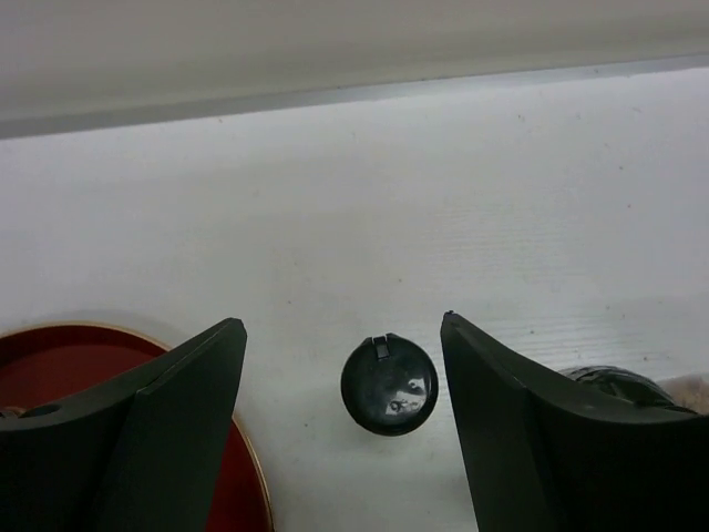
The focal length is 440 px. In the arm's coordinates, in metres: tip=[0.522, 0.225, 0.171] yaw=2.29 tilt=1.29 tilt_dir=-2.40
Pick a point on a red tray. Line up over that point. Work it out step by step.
Red tray: pixel (52, 360)
Going straight down, the gripper lands at: (355, 353)
Gap right in the picture ≈ -0.224 m
Gap up in the picture ≈ 0.023 m
Picture right, in the arm's axes = (cos(yaw), sin(yaw)) = (cos(2.29), sin(2.29)) = (-0.659, 0.752)
Picture up, in the arm's axes = (-sin(yaw), cos(yaw)) = (-0.752, -0.659)
Move = gap right * picture right + gap up * picture up = -0.224 * (-0.659, 0.752) + 0.023 * (-0.752, -0.659) = (0.130, -0.184) m
Goal = tip + move = (0.522, 0.225) + (0.130, -0.184) = (0.652, 0.041) m
Length of the move = sqrt(0.130^2 + (-0.184)^2) = 0.225 m
Lined up before moving (within 0.02 m)? 0.225 >= 0.02, so no
